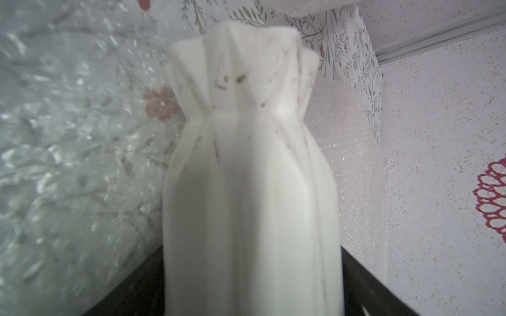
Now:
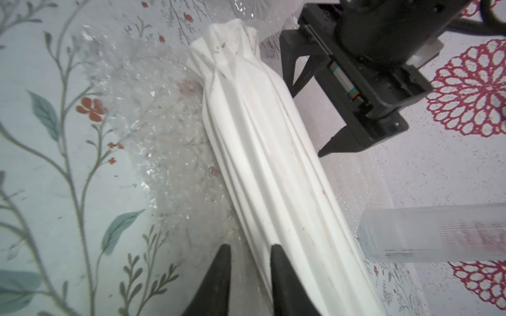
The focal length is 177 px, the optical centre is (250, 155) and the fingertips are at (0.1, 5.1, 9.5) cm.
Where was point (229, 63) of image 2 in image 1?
[240, 122]
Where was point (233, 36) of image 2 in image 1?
[269, 66]
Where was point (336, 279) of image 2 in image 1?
out of view
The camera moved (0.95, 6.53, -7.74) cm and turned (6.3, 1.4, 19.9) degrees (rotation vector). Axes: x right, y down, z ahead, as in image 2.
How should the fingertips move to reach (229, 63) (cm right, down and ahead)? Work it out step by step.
Same point in image 1: (240, 122)
Lens distortion: small
Corrected for the turn = (240, 122) rotated by (-6.3, -1.4, -19.9) degrees = (229, 147)
Disparity in y = 147 - 63 = 84 px
Pixels from centre = 147 - 155 = -8 px
Depth = (focal length * move down - pixels from centre * move ahead) / disparity = (177 * 6.53 - (-8) * (-7.74)) / 84 = (1155.81 - 61.92) / 84 = 1093.89 / 84 = 13.0 cm
Right of the camera ≈ -1.6 cm
Down from the camera ≈ -6.3 cm
From the fingertips = (right, down, depth) - fingertips = (-1.6, -6.3, 13.0) - (0.1, 5.1, 9.5) = (-1.7, -11.4, 3.5) cm
Between the fingers? no
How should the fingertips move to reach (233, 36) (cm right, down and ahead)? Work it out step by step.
Same point in image 1: (269, 66)
Lens distortion: small, but non-square pixels can throw off triangulation
Depth ≈ 14.0 cm
Right of the camera ≈ -1.4 cm
Down from the camera ≈ -8.8 cm
From the fingertips = (right, down, depth) - fingertips = (-1.4, -8.8, 14.0) - (0.1, 5.1, 9.5) = (-1.5, -13.9, 4.5) cm
Between the fingers? no
